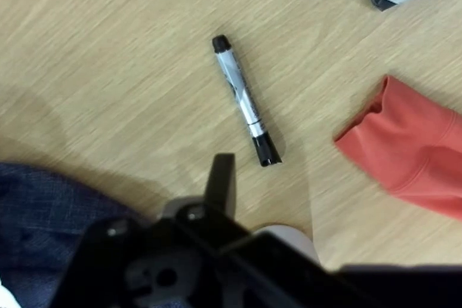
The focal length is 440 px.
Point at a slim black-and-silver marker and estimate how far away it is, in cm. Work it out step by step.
Location: (242, 94)
Opposite edges: (216, 36), (272, 164)
Span in pixels = √((272 - 216)² + (164 - 36)²) = 140 px
Physical span ≈ 13.3 cm
Distance from the camera = focal length · physical span / span in pixels = 440 · 13.3 / 140 = 41.8 cm
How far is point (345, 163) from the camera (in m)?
0.445
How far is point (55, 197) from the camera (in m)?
0.401
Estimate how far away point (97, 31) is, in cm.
38.0
